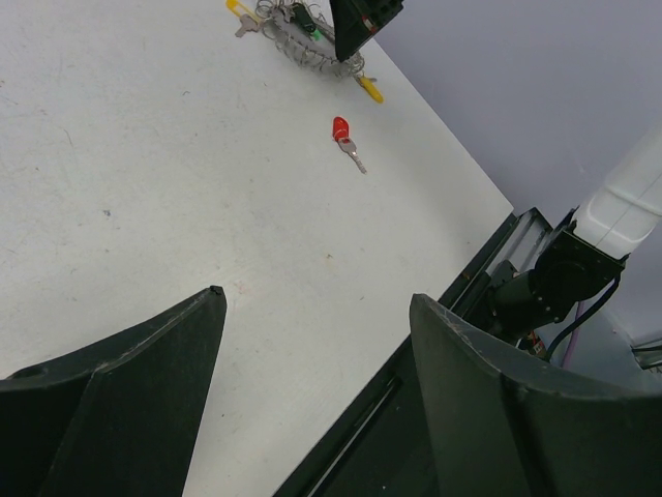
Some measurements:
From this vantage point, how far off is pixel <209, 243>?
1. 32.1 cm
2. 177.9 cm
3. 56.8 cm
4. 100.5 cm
1. 32.1 cm
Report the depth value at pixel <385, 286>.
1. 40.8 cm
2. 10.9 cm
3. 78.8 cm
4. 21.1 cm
1. 40.8 cm
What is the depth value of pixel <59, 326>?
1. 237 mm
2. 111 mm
1. 237 mm
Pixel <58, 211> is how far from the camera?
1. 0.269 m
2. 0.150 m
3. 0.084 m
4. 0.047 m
1. 0.269 m
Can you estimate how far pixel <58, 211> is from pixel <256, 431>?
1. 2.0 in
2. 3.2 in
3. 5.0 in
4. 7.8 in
4. 7.8 in
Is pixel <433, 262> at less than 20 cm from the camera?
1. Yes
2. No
2. No
